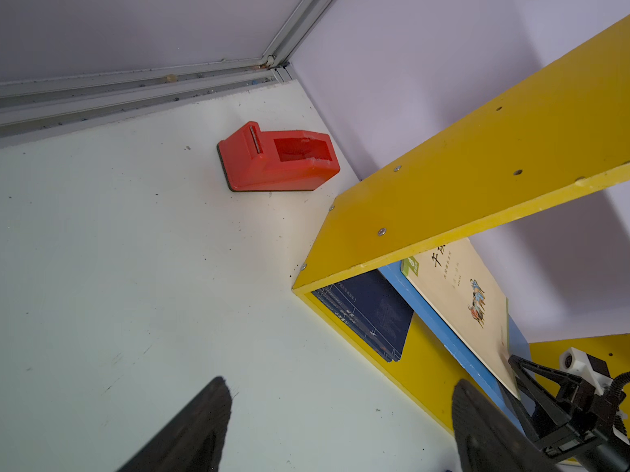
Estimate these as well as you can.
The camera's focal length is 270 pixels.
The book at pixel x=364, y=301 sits 31.5cm from the gripper's fingertips.
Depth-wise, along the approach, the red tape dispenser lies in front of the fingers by 26.8cm.
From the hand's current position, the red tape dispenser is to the left.
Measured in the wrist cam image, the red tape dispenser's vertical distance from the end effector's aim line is 1.4cm up.
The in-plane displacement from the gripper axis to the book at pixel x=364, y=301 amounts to 3.6cm right and 17.8cm down.
